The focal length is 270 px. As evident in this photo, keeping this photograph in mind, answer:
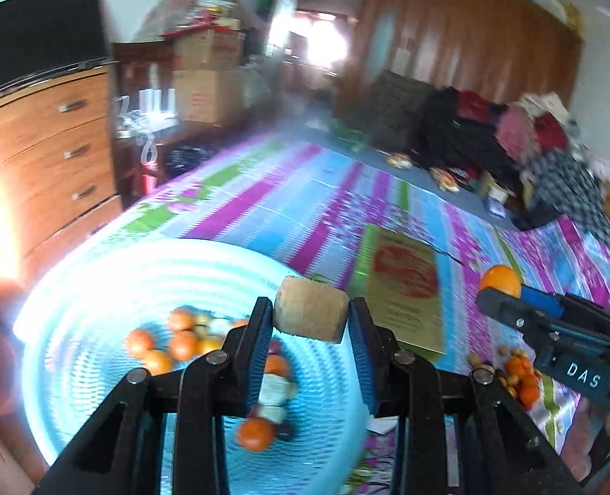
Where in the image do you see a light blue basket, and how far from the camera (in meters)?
[91,279], 0.236 meters

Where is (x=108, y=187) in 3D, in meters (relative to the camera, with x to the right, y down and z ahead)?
(-0.849, -0.252, 0.910)

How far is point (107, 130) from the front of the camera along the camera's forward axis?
0.779 metres

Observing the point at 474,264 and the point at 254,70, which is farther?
the point at 254,70

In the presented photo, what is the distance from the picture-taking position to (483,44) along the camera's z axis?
4.090 ft

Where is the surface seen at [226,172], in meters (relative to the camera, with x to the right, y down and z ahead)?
(-0.222, -0.211, 0.714)

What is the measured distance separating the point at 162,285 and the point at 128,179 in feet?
3.651

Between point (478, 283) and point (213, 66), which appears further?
point (213, 66)

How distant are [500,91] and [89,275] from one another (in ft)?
7.936

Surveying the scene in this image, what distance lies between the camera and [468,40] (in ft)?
4.205

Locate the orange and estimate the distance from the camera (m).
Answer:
(500, 279), 0.139 m

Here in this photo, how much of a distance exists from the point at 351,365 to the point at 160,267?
26.2 cm

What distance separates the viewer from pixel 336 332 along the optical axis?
0.113 meters

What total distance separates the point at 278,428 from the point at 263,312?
0.720ft

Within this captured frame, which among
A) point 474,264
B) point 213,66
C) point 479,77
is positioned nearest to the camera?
point 474,264

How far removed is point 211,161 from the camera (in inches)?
29.40

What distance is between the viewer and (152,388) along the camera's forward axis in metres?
0.066

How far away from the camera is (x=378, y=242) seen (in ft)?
1.406

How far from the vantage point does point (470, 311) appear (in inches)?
20.28
